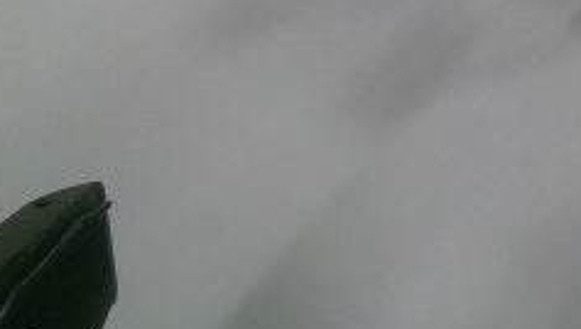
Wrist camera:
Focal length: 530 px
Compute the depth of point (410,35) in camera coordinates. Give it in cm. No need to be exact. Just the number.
21
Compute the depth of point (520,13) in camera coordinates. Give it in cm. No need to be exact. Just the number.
23
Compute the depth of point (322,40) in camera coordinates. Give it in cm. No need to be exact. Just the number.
21
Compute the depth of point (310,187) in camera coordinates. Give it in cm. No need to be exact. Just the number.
18
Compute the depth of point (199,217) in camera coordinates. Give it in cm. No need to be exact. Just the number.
17
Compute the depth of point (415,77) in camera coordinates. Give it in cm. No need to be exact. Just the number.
20
